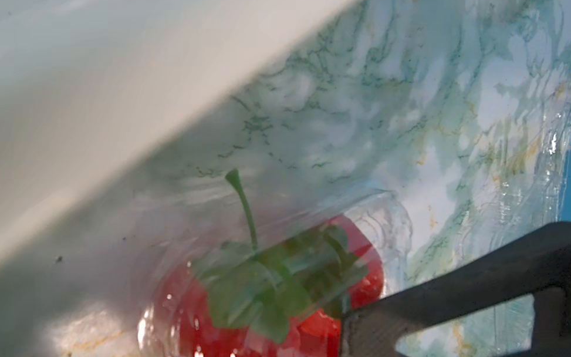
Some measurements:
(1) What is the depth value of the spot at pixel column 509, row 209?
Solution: The camera is 0.365 metres from the spot at pixel column 509, row 209.
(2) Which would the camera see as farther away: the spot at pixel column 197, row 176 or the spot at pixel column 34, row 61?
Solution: That would be the spot at pixel column 197, row 176.
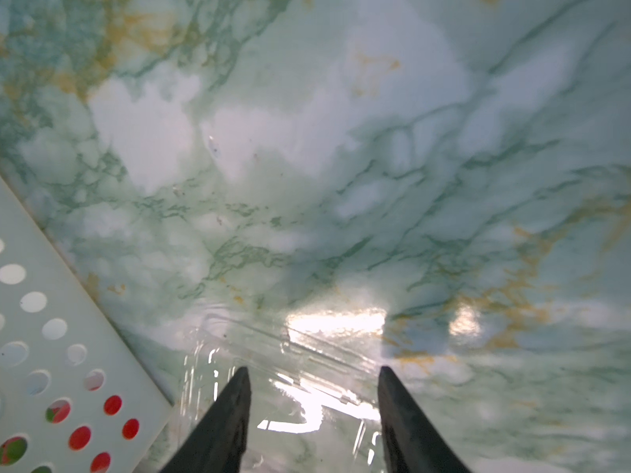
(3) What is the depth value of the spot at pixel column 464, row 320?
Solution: The camera is 0.093 metres from the spot at pixel column 464, row 320.
